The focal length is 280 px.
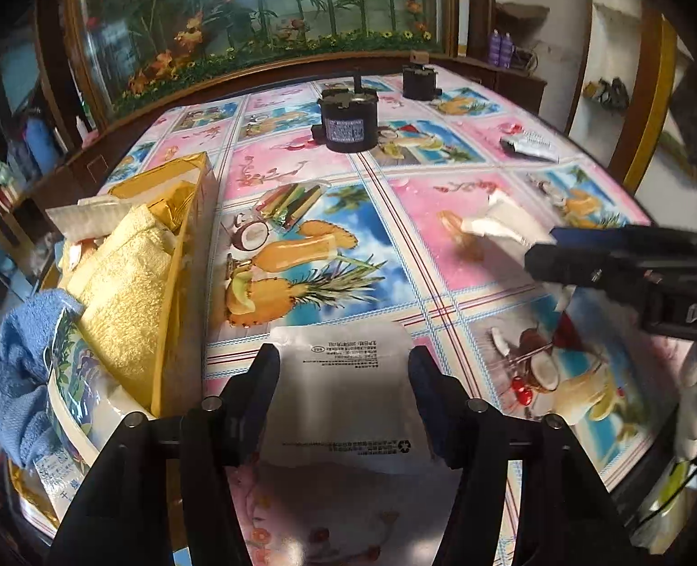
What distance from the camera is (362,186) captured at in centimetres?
22.9

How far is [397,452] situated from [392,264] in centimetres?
11.1

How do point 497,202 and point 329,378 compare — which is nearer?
point 329,378

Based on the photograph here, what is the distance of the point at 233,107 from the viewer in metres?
0.44

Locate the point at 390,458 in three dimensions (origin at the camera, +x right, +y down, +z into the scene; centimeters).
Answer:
(1.9, 7.8, 10.6)

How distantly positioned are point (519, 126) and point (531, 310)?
334 millimetres

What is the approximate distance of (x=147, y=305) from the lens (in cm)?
11.2

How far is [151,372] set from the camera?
0.343 ft

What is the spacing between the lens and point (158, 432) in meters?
0.06

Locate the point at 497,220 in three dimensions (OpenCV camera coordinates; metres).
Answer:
(0.079, -0.033, 0.130)

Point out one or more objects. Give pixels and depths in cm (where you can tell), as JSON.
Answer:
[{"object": "blue towel", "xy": [16, 372]}, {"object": "yellow towel", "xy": [124, 296], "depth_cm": 10.3}, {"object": "yellow box", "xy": [183, 242], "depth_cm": 13.6}]

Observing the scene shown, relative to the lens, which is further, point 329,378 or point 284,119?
point 284,119

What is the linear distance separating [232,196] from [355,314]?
0.554 feet

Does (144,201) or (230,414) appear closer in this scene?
(230,414)

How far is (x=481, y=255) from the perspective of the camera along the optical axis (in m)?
0.18

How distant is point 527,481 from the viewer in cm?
5.0

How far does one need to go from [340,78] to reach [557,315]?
629 mm

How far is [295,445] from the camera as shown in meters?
0.11
